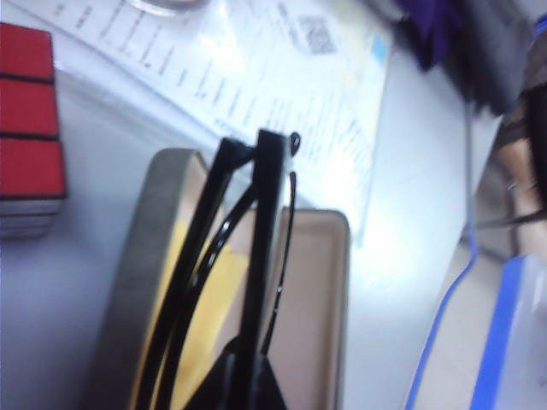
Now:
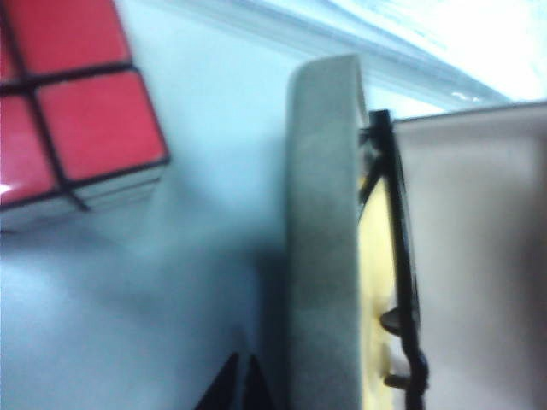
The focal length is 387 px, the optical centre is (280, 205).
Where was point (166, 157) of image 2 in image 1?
[64, 194]
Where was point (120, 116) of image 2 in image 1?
[40, 165]
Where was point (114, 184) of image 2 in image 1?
[22, 207]
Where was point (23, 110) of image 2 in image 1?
out of view
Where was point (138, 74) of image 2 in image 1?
[60, 144]
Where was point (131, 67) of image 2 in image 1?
[56, 140]
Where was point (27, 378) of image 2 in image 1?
out of view
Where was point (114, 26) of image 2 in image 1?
[53, 115]
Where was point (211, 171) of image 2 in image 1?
[97, 226]
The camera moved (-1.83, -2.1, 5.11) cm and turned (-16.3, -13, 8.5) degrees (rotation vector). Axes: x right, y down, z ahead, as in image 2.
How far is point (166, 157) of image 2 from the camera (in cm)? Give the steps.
Match in image 1: (64, 194)
Lens distortion: small
Without the rotation = (64, 194) rotated by (16.3, 13, -8.5) degrees = (155, 111)
Disparity in y = 111 - 157 = -46 px
Pixels from centre = 111 - 205 = -94 px
Depth = (focal length * move down - pixels from centre * move ahead) / disparity = (387 * (-2.1) - (-94) * 5.11) / (-46) = (-812.7 - (-480.34)) / (-46) = -332.36 / (-46) = 7.2 cm
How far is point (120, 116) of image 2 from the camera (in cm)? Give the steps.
Match in image 1: (40, 165)
Lens distortion: small
Without the rotation = (40, 165) rotated by (16.3, 13, -8.5) degrees = (128, 87)
Disparity in y = 87 - 116 = -29 px
Pixels from centre = 87 - 205 = -118 px
Depth = (focal length * move down - pixels from centre * move ahead) / disparity = (387 * (-2.1) - (-118) * 5.11) / (-29) = (-812.7 - (-602.98)) / (-29) = -209.72 / (-29) = 7.2 cm
